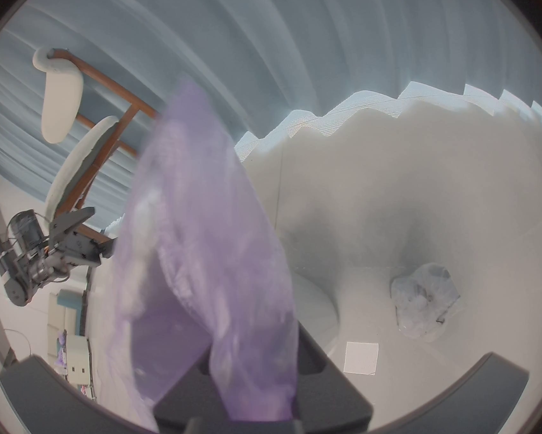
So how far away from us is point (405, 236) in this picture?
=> 23.7 cm
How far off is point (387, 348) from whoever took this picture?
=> 17.2 cm
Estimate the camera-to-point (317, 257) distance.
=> 31.3 cm
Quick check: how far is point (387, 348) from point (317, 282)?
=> 16.5 cm
